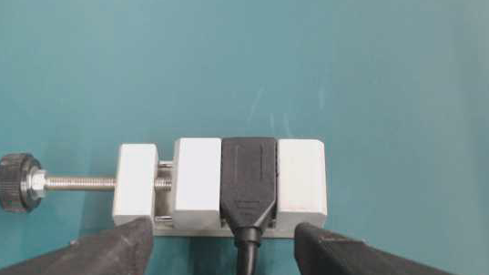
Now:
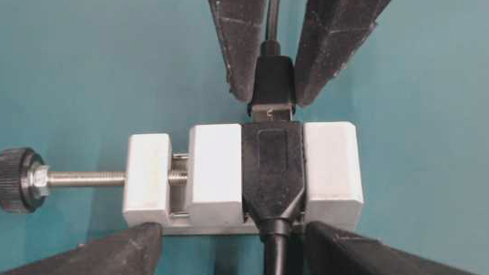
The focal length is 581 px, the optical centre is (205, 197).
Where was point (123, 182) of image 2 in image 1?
[113, 188]
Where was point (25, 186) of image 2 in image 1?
[24, 188]
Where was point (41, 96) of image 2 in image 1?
[38, 104]
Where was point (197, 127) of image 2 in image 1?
[181, 140]
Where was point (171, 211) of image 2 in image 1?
[156, 216]
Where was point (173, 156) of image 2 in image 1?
[159, 164]
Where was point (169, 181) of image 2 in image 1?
[155, 188]
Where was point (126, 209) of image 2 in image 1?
[115, 213]
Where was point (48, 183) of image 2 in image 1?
[45, 186]
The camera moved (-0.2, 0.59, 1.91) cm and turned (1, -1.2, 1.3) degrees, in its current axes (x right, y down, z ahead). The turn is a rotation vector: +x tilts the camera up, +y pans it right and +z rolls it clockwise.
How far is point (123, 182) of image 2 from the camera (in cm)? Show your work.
Same point in image 1: (113, 188)
Lens distortion: small
With the camera's turn undone = (113, 188) rotated by (-1, 1.2, -1.3) degrees = (125, 200)
Parallax in y = 200 − 182 = 18 px
Pixels from centre = 200 − 197 = 3 px
Depth = (focal length × move down − pixels from centre × move ahead) ÷ parallax = (581 × 0.59 − 3 × 1.91) ÷ 18 = (342.79 − 5.73) ÷ 18 = 337.06 ÷ 18 = 18.7 cm
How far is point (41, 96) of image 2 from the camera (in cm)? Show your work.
Same point in image 1: (38, 104)
Lens distortion: small
With the camera's turn undone = (38, 104) rotated by (-1, 1.2, -1.3) degrees = (50, 119)
Parallax in y = 119 − 96 = 23 px
Pixels from centre = 119 − 197 = -78 px
Depth = (focal length × move down − pixels from centre × move ahead) ÷ parallax = (581 × 0.59 − (-78) × 1.91) ÷ 23 = (342.79 − (-148.98)) ÷ 23 = 491.77 ÷ 23 = 21.4 cm
